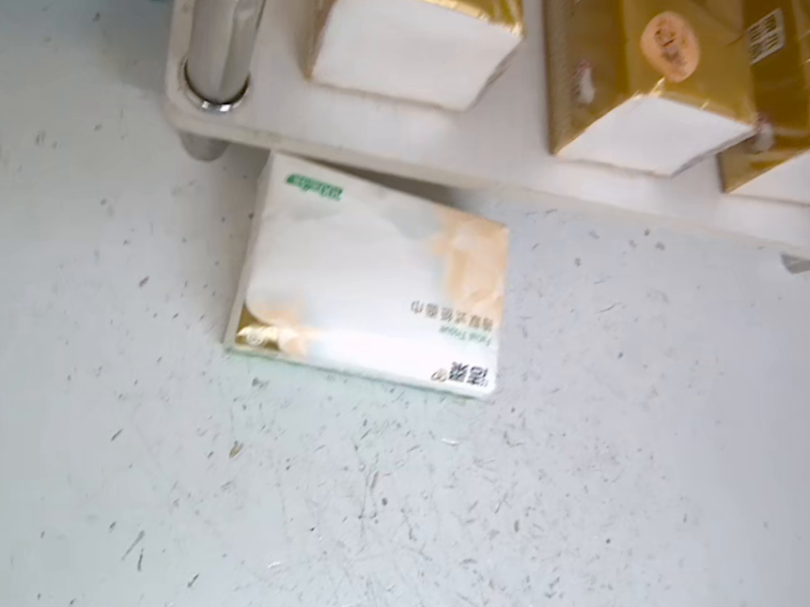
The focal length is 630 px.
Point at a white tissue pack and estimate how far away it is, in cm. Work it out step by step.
Pixel: (371, 289)
Opposite edges: (248, 249), (502, 305)
Apparent size = √((502 - 248)² + (305 - 249)²) = 260 px
True size ≈ 13.0 cm
Distance from the camera = focal length · true size / apparent size = 630 · 13.0 / 260 = 31.5 cm
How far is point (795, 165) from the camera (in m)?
0.362
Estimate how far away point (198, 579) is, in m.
0.300
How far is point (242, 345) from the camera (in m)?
0.284
